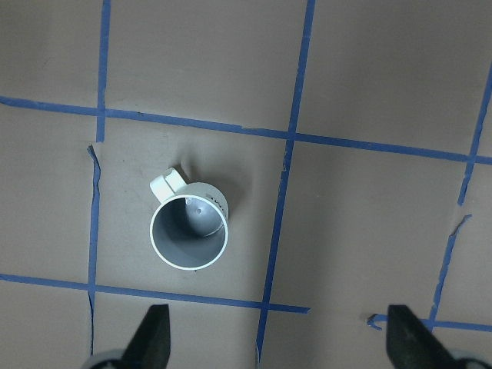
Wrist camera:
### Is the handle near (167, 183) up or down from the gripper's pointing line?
up

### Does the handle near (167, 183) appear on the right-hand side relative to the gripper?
no

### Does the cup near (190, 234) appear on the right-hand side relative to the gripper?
no

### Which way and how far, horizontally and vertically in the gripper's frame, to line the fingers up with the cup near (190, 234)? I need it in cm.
left 9.2 centimeters, then down 4.3 centimeters

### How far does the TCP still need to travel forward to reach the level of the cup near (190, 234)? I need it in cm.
30.9 centimeters

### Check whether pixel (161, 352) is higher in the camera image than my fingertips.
no

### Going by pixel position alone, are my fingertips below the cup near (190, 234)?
yes

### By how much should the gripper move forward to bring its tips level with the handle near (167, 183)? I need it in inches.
10.7 inches

